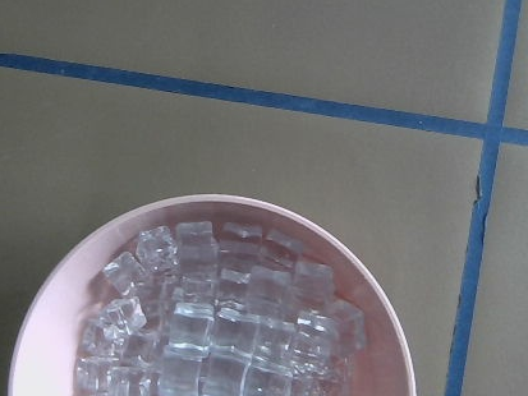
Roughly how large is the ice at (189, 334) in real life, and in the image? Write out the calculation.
Physical span ≈ 2.8 cm
Edge pixels: (186, 352), (195, 303)
Span in the image = √((195 - 186)² + (352 - 303)²) = 50 px
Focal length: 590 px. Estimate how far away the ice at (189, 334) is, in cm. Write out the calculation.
Distance = focal length × physical span / span in the image = 590 × 2.8 / 50 = 33.0 cm
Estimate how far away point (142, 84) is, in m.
0.401
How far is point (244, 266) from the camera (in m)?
0.344
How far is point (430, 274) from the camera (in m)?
0.384
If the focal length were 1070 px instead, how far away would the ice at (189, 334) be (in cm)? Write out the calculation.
Distance = focal length × physical span / span in the image = 1070 × 2.8 / 50 = 59.9 cm
